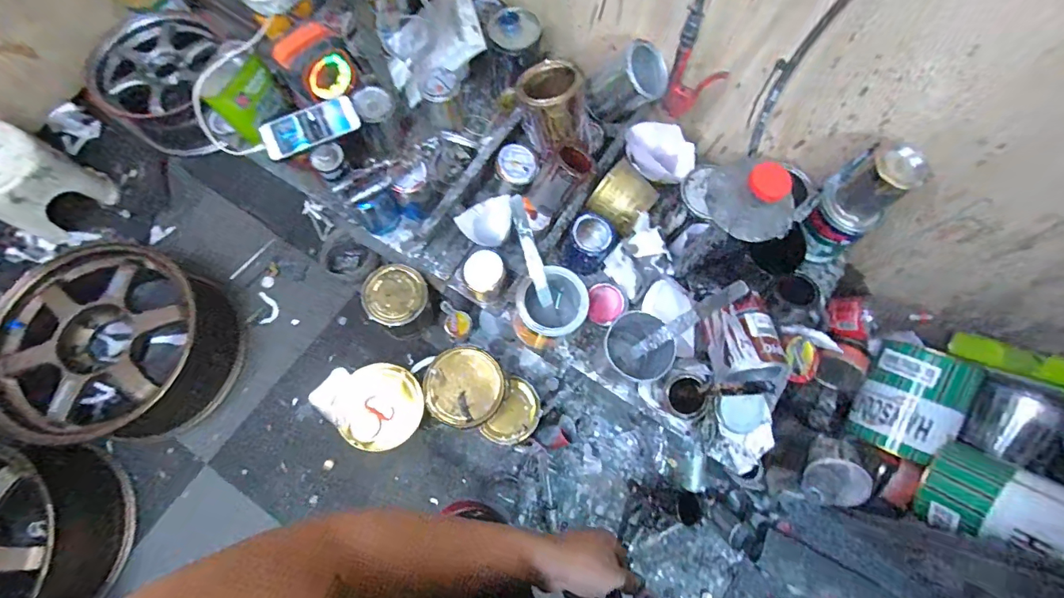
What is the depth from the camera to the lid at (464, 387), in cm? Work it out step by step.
Edge pixels: (421, 385), (506, 385)
Real span across the view ≈ 17.2 cm
Span in pixels = 506 − 421 = 85 px
Focal length ≈ 450 px
Distance = focal length × real span ÷ span in pixels = 450 × 17.2 ÷ 85 = 91.1 cm
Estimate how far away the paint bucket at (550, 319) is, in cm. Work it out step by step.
Edge pixels: (549, 265), (549, 346)
Real span across the view ≈ 13.3 cm
Span in pixels = 346 − 265 = 81 px
Distance = focal length × real span ÷ span in pixels = 450 × 13.3 ÷ 81 = 73.9 cm
